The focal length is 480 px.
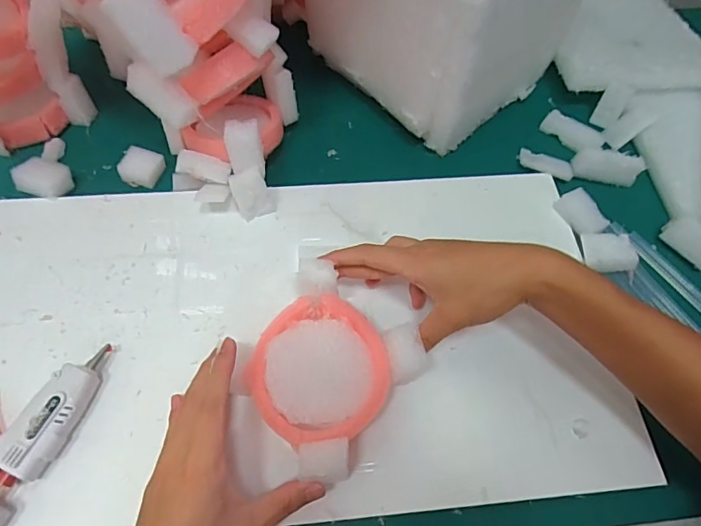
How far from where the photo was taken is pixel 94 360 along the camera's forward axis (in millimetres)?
378

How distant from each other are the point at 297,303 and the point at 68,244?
0.750 ft

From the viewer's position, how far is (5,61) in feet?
1.395

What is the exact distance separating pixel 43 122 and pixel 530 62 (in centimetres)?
53.2

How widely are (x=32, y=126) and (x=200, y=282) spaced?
0.256 m

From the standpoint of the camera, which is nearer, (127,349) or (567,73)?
(127,349)

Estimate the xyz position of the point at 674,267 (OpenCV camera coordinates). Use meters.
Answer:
(0.317, 0.004, 0.470)

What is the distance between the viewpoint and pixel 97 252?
0.434m

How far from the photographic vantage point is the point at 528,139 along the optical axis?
543 mm

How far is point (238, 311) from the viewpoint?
1.370ft

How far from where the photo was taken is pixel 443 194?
48.9cm

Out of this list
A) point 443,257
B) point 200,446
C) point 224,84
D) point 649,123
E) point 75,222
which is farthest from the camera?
point 649,123

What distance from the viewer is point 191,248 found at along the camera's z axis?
0.444 m

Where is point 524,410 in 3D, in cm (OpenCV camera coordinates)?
(14.0, 11.8, 38.7)

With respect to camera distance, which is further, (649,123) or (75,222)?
(649,123)

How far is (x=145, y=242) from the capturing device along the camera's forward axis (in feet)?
1.454

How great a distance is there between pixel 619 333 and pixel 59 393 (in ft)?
1.298

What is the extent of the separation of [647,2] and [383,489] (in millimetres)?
708

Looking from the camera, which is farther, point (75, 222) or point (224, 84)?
point (75, 222)

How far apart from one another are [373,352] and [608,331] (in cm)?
16.3

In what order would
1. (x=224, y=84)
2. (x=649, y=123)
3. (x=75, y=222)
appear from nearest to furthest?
1. (x=224, y=84)
2. (x=75, y=222)
3. (x=649, y=123)

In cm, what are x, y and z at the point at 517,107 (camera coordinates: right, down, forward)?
(19.9, -18.6, 56.9)

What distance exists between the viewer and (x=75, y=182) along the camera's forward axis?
47.8cm
